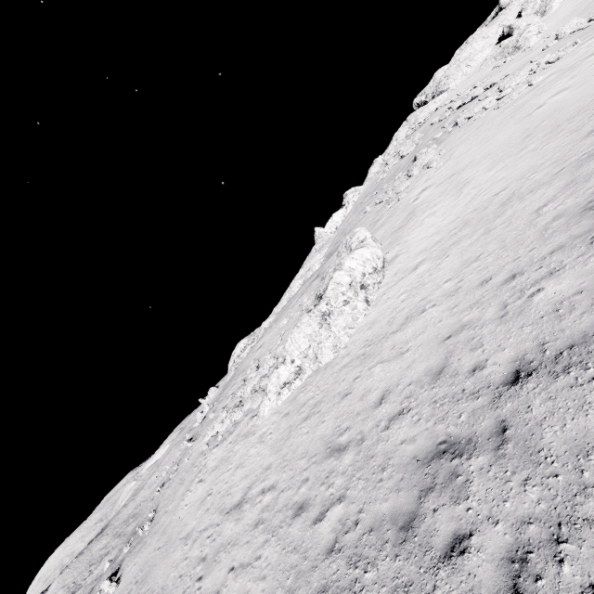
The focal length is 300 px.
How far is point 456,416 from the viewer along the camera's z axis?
23.4ft

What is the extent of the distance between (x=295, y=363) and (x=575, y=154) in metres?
15.6

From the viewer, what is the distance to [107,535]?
2721 inches

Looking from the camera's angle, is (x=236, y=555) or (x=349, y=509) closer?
(x=349, y=509)

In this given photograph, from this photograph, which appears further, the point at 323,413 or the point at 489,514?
the point at 323,413

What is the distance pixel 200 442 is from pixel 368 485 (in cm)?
1804

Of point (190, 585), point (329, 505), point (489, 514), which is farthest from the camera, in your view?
point (190, 585)

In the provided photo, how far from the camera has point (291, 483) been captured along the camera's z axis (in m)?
10.3

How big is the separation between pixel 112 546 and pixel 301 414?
76937 mm

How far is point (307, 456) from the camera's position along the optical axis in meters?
10.7

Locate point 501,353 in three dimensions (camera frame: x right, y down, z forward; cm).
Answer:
(519, 142, 754)

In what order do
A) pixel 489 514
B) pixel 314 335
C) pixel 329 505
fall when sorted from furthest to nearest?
pixel 314 335, pixel 329 505, pixel 489 514

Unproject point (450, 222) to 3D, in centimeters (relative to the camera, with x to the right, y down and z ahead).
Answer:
(851, -414, 1645)

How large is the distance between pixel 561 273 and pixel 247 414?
16431mm

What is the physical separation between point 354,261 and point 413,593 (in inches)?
527

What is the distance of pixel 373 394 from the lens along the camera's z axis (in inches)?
412

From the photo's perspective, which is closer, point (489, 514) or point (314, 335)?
point (489, 514)

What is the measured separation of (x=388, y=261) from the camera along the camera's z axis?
18703 millimetres

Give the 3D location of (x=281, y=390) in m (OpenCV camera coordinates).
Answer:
(-0.83, 5.03, 16.02)

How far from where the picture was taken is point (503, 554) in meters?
4.43

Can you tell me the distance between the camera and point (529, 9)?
58.3 meters

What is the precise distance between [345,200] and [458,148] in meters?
20.2

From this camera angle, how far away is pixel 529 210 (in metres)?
11.8
